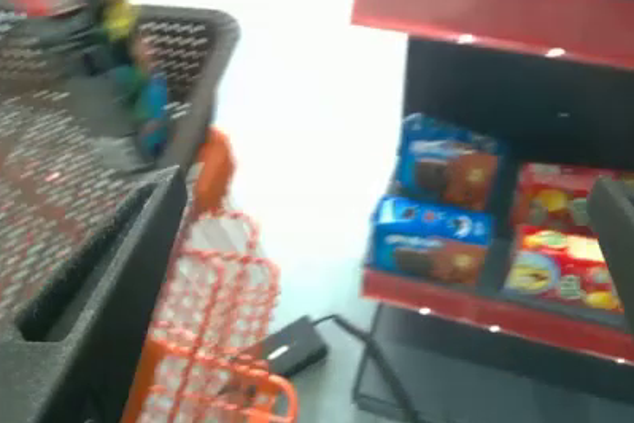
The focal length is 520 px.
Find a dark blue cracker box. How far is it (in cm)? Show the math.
Location: (431, 237)
Opposite edges: (373, 229), (485, 252)
Size in the image = sqrt((485 - 373)^2 + (252 - 229)^2) = 114 px
Real size ≈ 12.6 cm
Distance from the camera = focal length * real size / size in the image = 520 * 12.6 / 114 = 57.5 cm
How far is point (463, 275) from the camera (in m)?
0.609
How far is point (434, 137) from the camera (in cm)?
65.6
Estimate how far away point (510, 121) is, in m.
0.649
